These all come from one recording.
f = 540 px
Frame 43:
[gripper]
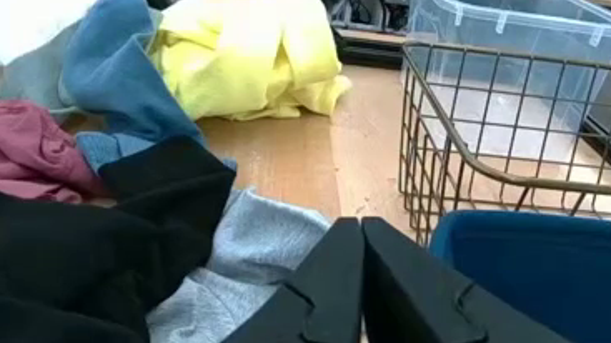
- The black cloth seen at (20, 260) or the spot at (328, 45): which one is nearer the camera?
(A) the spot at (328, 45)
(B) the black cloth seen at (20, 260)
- (B)
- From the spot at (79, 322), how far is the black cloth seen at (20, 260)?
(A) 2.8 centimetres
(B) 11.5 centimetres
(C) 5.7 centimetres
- (C)
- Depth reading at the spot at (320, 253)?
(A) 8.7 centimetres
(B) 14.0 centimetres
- (A)
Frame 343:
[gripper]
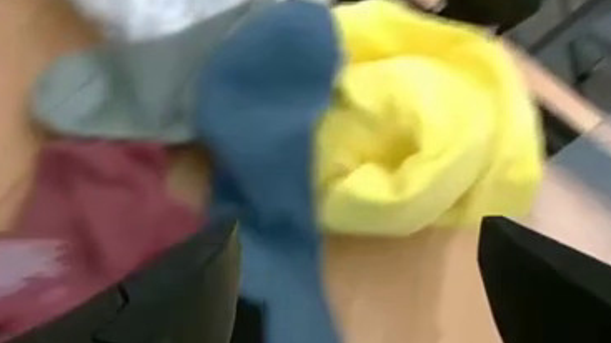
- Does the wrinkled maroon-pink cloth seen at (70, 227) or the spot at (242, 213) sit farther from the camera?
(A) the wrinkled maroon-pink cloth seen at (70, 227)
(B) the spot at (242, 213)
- (B)
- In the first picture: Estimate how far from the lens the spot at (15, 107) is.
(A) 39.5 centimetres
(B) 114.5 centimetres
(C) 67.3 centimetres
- (A)
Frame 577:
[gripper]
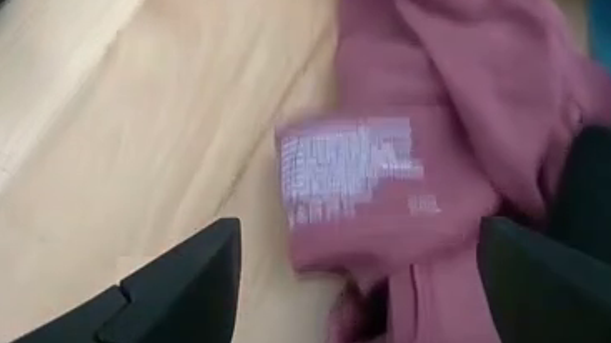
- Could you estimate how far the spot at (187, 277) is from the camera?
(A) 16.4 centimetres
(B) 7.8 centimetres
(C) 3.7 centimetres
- (B)
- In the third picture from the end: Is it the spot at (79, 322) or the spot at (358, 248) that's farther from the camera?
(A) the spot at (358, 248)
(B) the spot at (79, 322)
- (B)
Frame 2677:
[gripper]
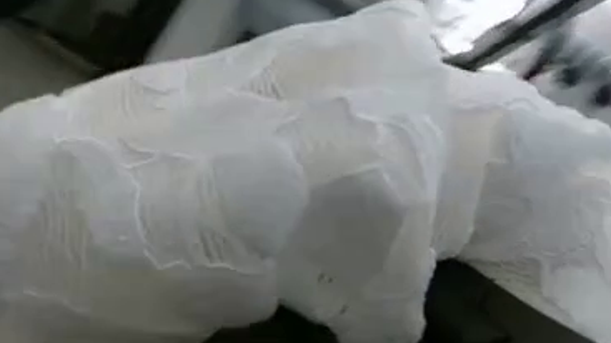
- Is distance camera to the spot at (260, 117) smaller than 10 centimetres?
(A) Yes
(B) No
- (A)
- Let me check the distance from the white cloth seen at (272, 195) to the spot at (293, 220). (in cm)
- 0.4 centimetres
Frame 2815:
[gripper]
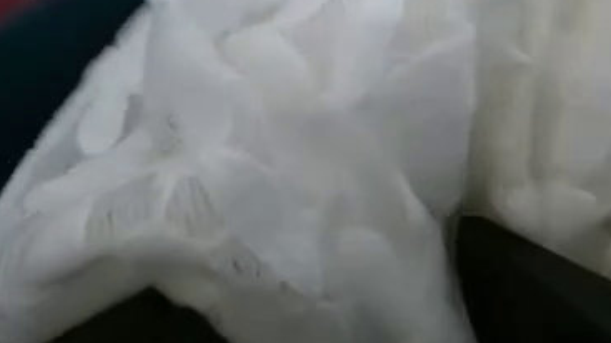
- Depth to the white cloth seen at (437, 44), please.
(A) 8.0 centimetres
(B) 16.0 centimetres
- (A)
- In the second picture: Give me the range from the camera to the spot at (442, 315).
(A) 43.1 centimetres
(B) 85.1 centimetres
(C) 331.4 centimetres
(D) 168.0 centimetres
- (A)
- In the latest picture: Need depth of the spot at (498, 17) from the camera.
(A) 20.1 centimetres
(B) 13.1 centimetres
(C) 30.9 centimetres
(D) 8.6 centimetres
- (D)
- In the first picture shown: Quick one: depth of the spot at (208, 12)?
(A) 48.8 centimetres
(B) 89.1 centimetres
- (A)
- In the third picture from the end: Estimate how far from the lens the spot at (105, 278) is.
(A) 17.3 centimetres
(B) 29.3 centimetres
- (A)
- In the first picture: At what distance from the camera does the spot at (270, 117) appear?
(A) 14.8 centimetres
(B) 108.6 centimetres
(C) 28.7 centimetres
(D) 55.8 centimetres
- (D)
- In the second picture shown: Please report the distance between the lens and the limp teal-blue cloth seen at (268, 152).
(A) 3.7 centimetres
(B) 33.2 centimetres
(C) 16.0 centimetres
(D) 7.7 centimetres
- (B)
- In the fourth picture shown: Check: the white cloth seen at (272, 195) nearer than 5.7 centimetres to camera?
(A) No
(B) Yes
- (A)
